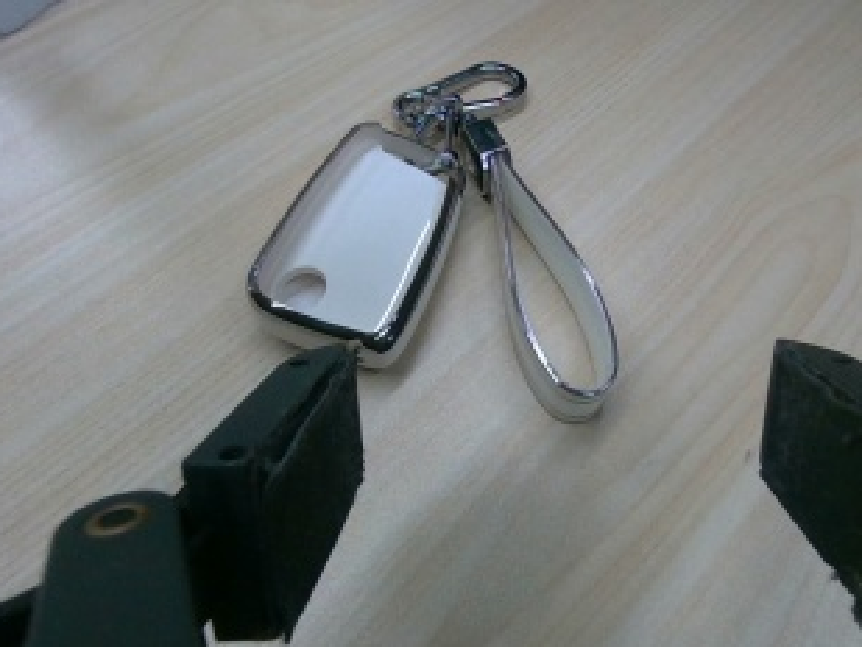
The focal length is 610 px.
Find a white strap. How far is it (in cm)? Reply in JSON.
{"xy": [570, 400], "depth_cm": 13.8}
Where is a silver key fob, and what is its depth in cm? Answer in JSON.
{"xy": [344, 269], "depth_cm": 14.9}
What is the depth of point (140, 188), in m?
0.17
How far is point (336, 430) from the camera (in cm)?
8.7
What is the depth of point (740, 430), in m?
0.15
